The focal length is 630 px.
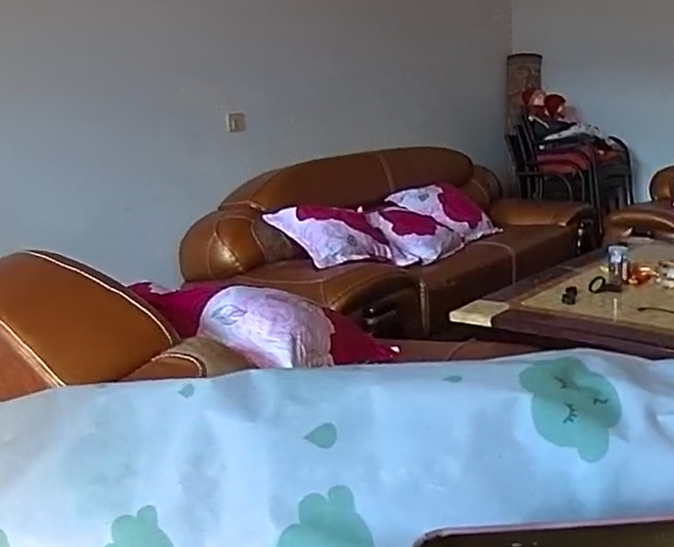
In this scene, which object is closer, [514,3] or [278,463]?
[278,463]

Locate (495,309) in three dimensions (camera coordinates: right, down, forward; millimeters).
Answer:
(426, 96, 1661)

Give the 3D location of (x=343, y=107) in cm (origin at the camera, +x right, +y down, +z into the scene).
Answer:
(-0.3, -90.4, 334.0)

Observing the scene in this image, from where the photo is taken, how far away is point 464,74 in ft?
13.402

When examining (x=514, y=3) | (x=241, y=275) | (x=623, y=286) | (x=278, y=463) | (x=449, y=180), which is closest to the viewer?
(x=278, y=463)

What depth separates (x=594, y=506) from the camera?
0.219 m

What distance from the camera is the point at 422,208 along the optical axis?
9.703 ft

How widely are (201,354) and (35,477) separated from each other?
2.776ft

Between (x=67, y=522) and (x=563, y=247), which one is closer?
(x=67, y=522)

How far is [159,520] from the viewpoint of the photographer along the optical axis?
26.2 cm

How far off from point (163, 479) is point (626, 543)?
0.664ft

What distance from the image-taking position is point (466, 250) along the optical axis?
2.758 metres

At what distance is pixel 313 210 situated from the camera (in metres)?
2.523

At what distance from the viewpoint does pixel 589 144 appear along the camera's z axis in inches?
147.22

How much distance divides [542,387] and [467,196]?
334.3 cm

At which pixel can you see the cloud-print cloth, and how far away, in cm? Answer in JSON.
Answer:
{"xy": [221, 486], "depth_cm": 26.4}

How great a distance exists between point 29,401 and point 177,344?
0.853 metres

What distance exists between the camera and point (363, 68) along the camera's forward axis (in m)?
3.411
